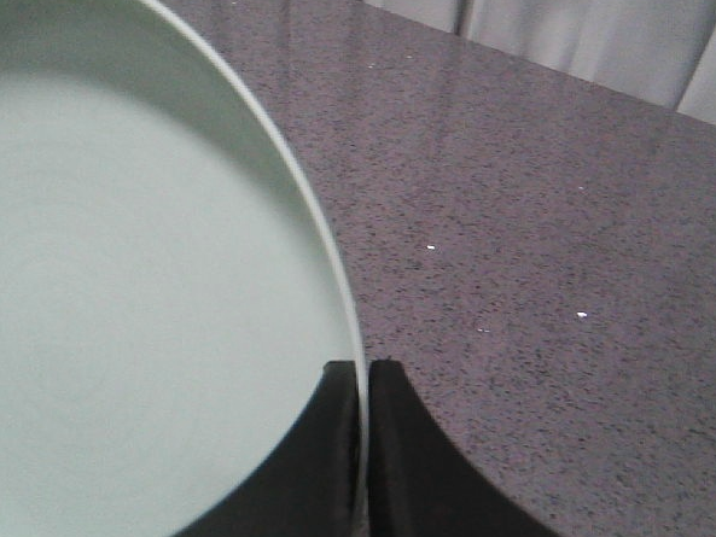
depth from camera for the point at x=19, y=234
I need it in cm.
15.1 centimetres.

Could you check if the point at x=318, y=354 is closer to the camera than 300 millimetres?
Yes.

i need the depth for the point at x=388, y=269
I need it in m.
0.396 metres.

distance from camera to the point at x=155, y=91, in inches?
5.3 inches.

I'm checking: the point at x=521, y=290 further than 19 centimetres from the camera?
Yes.

